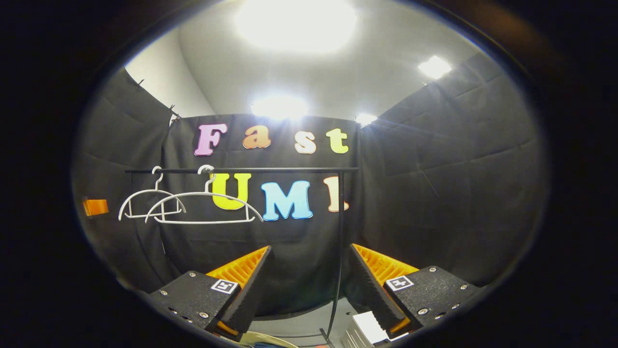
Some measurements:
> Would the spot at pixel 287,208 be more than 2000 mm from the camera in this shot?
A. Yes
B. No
B
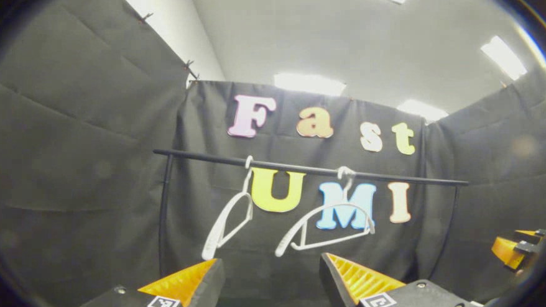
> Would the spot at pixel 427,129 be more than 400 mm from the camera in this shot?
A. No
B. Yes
B
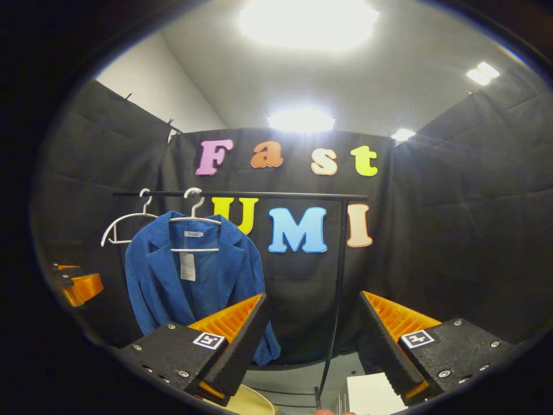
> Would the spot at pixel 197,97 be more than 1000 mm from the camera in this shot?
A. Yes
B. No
A
